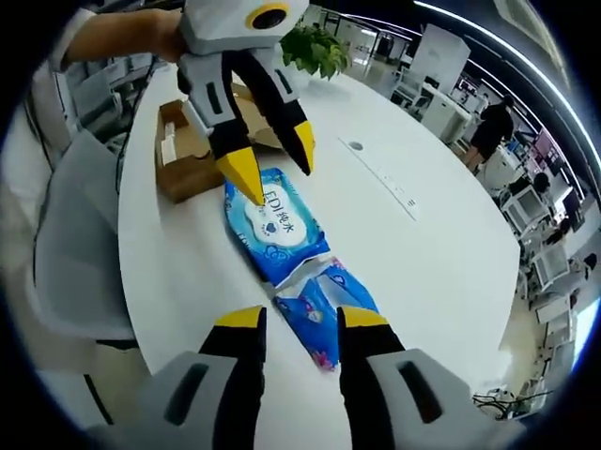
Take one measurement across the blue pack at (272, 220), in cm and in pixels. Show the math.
Real size ≈ 11.0 cm
Opposite edges: (241, 241), (302, 201)
Size in pixels = √((302 − 241)² + (241 − 201)²) = 73 px
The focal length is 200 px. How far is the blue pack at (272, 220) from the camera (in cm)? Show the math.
Distance from the camera = focal length × real size / size in pixels = 200 × 11.0 / 73 = 30.1 cm
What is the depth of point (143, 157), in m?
0.362
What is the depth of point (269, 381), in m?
0.193
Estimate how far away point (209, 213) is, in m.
0.315
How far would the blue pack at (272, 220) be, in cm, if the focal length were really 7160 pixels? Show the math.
Distance from the camera = focal length × real size / size in pixels = 7160 × 11.0 / 73 = 1078.9 cm
